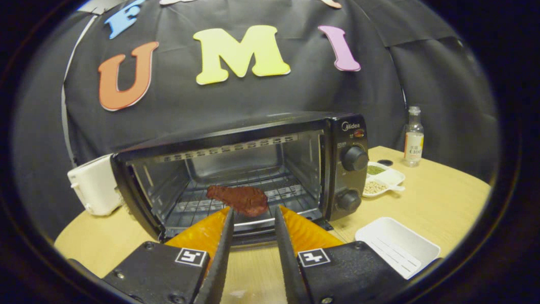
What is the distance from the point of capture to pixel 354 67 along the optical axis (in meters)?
0.60

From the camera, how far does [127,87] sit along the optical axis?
1.349ft

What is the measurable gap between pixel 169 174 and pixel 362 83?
2.737 feet

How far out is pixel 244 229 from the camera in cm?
21.0

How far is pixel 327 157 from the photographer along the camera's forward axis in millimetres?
200

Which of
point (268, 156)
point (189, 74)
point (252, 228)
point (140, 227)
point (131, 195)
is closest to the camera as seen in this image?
point (131, 195)

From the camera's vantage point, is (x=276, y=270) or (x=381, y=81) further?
(x=381, y=81)

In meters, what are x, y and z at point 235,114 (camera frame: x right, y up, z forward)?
(-0.114, 0.144, 0.540)

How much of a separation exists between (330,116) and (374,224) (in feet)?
0.67

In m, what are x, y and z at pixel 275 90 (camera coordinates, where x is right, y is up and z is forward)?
(0.022, 0.250, 0.555)

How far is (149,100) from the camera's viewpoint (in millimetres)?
451

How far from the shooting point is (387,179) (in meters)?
0.33

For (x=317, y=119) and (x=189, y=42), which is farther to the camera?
(x=189, y=42)

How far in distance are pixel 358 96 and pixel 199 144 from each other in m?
0.73

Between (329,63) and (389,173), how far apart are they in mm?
539

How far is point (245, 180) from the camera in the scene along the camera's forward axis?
379 mm

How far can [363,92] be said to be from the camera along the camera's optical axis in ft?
2.12
